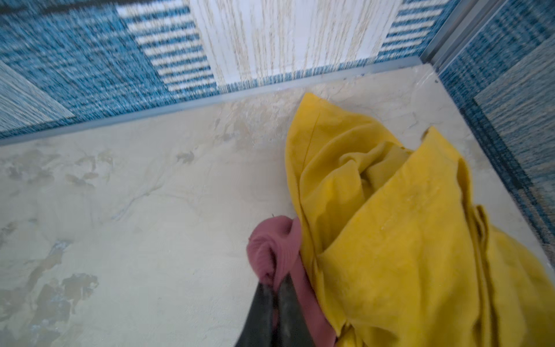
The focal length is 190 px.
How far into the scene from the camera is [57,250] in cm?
21.7

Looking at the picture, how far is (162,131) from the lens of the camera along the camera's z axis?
26.5cm

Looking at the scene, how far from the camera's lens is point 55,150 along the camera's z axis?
0.26 meters

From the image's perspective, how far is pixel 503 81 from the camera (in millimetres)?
255

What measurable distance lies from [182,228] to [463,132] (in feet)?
1.22

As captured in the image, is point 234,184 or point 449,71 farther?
point 449,71

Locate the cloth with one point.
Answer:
(276,243)

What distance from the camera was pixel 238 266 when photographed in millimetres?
207

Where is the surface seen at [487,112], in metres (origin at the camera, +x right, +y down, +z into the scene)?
(0.306, -0.079, 0.280)

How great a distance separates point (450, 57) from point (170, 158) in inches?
17.36

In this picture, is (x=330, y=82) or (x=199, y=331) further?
(x=330, y=82)

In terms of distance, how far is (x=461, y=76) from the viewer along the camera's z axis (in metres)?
0.30

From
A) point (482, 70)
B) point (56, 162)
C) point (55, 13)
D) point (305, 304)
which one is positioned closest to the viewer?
point (305, 304)

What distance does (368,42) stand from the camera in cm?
28.7

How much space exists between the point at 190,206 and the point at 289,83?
22.0 cm

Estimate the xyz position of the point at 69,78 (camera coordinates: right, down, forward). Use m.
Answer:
(-0.254, -0.107, 0.241)

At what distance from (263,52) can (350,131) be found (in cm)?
15.7

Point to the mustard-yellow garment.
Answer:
(390, 210)

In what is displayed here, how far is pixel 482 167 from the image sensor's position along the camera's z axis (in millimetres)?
239
